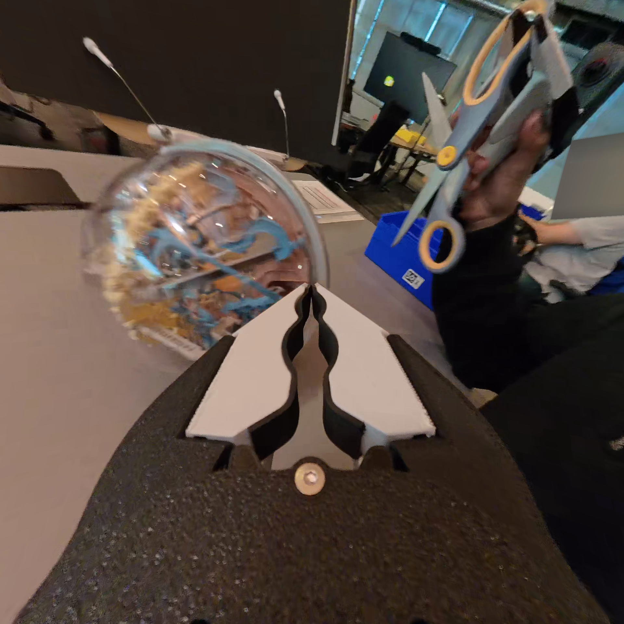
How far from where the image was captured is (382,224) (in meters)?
0.58

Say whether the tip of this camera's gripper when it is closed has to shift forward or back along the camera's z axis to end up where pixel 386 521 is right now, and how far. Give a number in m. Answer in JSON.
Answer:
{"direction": "back", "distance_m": 0.107}

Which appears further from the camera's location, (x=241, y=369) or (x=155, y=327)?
(x=155, y=327)

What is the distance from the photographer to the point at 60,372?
9.30 inches

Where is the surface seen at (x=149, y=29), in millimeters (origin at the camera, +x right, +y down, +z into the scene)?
(-185, -321, 297)

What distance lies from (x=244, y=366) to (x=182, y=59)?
433 millimetres

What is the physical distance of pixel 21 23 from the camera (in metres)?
0.24

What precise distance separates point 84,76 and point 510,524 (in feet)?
1.53

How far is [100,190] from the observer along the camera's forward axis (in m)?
0.42

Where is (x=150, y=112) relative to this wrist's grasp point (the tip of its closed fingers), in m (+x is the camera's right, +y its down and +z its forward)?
(-0.201, -0.233, 0.173)

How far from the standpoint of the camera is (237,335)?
95 mm

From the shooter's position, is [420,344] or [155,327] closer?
[155,327]

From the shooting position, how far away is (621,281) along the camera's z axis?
1512mm

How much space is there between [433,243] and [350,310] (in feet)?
2.22

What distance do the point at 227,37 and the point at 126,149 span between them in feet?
6.97

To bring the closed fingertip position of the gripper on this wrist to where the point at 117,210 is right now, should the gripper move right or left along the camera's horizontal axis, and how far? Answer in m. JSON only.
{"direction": "left", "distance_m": 0.119}

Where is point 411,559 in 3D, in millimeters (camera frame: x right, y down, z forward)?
(16, 40, 42)

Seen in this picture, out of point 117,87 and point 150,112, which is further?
point 150,112

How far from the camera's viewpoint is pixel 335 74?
1.529 feet

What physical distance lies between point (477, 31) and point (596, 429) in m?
7.46

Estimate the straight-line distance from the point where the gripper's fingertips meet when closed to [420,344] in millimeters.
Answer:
390

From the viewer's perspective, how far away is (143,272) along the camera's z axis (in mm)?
161

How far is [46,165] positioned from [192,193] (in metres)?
0.46

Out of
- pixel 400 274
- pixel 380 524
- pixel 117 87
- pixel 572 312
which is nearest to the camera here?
pixel 380 524

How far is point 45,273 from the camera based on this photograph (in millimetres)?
293

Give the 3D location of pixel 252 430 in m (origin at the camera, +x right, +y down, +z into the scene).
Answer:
(-0.015, 0.029, 0.065)

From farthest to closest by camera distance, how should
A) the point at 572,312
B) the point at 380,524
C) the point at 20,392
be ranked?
1. the point at 572,312
2. the point at 20,392
3. the point at 380,524
